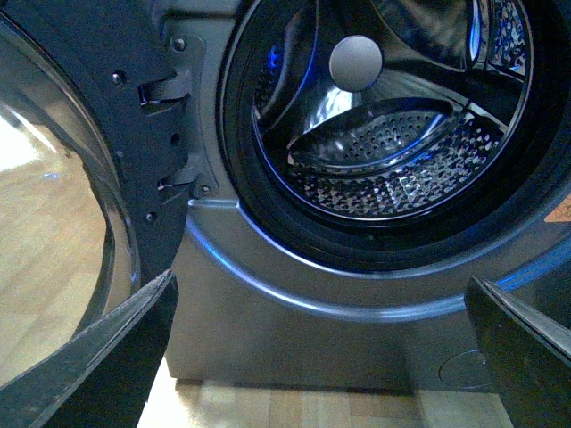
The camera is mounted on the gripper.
Determine whether the porthole located at x=393, y=133 is positioned farther from the camera than the spot at pixel x=242, y=33.
Yes
How far is the spot at pixel x=332, y=345 from me, looking through this camera (inches)?
About 21.7 inches
How far off is the porthole located at x=393, y=133 from the spot at pixel x=145, y=355 (inches)?
About 30.3 inches
